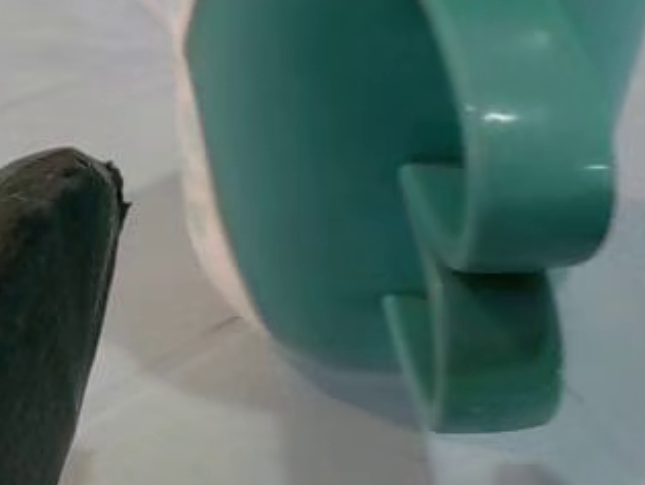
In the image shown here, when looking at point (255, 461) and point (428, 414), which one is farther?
point (255, 461)

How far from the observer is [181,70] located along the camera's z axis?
13.0 cm

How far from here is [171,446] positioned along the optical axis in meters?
0.149

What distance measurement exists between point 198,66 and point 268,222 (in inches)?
1.01

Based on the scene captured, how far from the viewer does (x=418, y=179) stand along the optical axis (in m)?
0.106

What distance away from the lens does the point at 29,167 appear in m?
0.089

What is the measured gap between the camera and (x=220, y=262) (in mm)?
143

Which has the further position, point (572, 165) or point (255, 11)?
point (255, 11)

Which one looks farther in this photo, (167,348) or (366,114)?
(167,348)

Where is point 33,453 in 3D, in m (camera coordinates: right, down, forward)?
(-0.026, 0.019, 0.078)

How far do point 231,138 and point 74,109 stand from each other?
0.417 feet

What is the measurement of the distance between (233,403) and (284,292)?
0.103 feet

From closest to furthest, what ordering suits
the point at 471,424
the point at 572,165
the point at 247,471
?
the point at 572,165 → the point at 471,424 → the point at 247,471

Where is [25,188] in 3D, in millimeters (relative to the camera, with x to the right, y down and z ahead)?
(-29, -5, 83)

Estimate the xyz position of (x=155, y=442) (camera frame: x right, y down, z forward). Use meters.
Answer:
(-0.029, 0.034, 0.149)

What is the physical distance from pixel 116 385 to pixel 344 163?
0.070m

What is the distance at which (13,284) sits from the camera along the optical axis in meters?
0.072

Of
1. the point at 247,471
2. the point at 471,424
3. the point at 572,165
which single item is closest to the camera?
the point at 572,165

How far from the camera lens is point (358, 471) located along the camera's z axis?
5.74 inches

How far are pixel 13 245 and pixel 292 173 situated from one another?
53mm

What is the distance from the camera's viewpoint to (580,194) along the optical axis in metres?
0.082

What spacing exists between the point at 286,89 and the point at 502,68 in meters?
0.034

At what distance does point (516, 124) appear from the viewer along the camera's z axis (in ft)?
0.270
